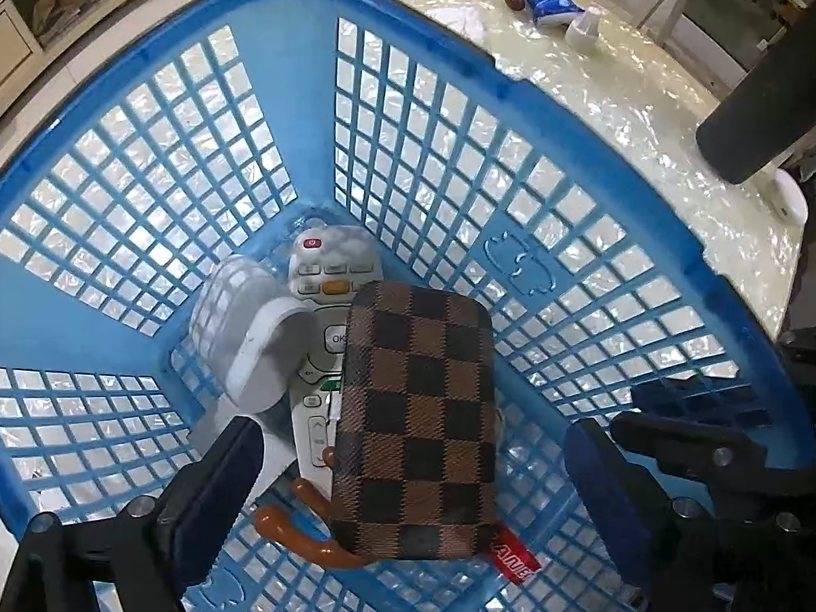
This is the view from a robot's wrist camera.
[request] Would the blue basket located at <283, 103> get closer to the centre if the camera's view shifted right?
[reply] No
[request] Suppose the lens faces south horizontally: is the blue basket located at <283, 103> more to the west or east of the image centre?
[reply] East
